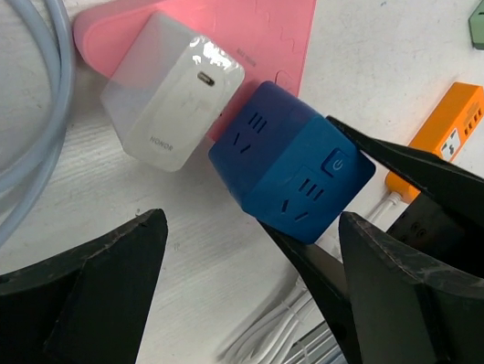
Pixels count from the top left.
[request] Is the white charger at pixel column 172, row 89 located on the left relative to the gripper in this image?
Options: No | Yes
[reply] Yes
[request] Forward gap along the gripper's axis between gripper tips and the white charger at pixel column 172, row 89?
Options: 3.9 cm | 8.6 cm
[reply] 3.9 cm
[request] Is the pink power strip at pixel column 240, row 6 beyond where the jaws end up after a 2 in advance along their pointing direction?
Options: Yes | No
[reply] Yes
